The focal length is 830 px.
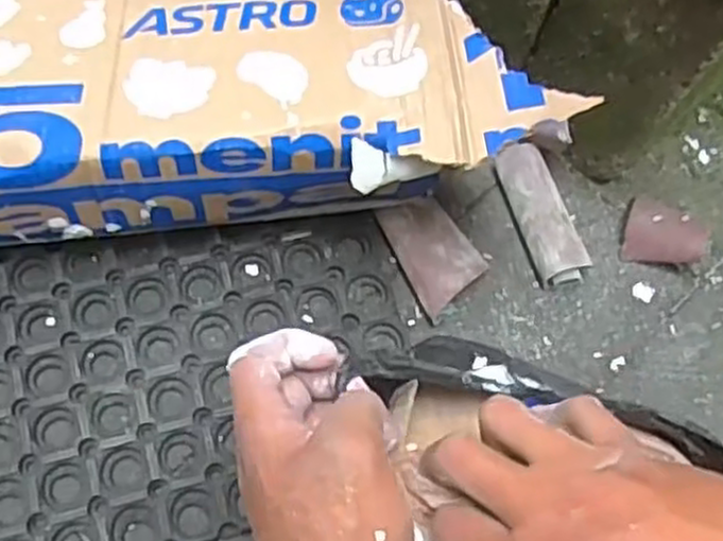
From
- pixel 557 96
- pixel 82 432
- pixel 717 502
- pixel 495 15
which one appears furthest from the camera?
pixel 495 15

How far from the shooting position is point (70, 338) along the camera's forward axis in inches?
21.04

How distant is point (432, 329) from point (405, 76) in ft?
0.595

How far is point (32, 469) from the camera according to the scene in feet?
1.650

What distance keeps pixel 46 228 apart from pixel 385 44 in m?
0.235

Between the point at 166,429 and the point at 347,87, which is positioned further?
the point at 166,429

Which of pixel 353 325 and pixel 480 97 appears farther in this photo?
pixel 353 325

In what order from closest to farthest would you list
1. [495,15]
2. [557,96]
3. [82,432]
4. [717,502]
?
[717,502] → [557,96] → [82,432] → [495,15]

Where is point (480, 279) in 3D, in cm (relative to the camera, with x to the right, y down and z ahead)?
(8.2, 0.6, 58.1)

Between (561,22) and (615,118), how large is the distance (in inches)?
2.98

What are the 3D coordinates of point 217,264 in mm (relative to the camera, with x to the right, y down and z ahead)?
(-99, -4, 563)

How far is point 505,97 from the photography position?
463 mm

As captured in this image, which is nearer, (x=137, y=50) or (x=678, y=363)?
(x=137, y=50)

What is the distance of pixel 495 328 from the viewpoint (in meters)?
0.577

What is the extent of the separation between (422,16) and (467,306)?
0.659ft

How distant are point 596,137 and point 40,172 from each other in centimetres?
37.3

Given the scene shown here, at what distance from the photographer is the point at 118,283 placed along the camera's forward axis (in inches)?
21.63

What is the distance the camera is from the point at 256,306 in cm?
55.5

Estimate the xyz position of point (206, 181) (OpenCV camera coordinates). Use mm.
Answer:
(-90, -51, 474)

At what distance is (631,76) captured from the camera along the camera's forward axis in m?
0.525

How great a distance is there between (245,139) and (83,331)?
18.6 cm

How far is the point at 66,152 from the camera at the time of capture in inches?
17.50

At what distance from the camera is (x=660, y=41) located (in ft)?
1.601
